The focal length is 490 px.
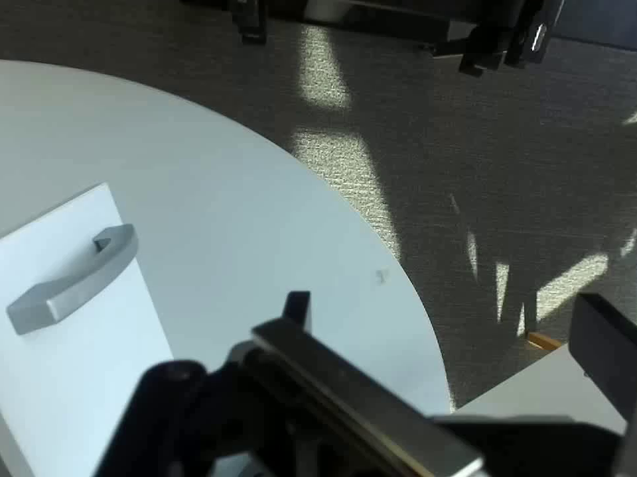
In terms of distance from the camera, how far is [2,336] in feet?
0.680

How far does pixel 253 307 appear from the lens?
0.564 meters

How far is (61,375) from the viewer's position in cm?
23.8

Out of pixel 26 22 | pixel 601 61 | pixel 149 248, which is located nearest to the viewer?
pixel 149 248

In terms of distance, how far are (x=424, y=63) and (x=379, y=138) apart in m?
0.207

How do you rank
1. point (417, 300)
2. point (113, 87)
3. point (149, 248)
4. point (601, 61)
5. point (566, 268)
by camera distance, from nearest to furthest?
point (113, 87), point (149, 248), point (417, 300), point (601, 61), point (566, 268)

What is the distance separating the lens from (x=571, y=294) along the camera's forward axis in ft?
4.520

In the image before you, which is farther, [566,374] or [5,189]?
[566,374]

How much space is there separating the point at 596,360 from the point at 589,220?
1351mm

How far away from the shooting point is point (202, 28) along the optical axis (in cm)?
111.7

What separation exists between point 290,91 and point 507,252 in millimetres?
726

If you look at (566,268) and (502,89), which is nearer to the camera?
(502,89)

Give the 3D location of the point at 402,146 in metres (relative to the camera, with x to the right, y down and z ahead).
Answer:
(0.212, -0.234, 1.217)

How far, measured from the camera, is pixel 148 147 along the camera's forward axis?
509 millimetres

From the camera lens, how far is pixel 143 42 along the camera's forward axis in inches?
44.14

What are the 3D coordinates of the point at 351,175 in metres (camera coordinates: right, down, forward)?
(0.084, -0.161, 1.235)

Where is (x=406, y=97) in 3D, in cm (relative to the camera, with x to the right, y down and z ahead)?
(21.6, -34.7, 118.1)

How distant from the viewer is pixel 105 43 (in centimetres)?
111.8

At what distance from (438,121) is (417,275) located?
416 mm

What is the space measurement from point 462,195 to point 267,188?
0.858m

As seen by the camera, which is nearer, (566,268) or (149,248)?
(149,248)

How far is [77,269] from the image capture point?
275mm

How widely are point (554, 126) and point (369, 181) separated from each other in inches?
19.59
